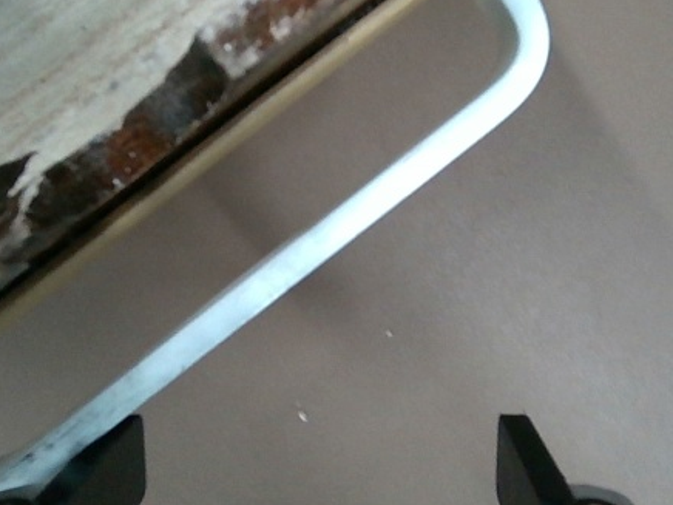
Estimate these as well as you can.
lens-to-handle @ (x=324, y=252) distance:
13.2 cm
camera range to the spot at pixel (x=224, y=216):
27.2 cm
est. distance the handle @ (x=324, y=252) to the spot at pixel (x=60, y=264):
5.4 cm
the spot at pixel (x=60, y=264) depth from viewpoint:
12.2 cm
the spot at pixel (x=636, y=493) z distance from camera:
29.5 cm
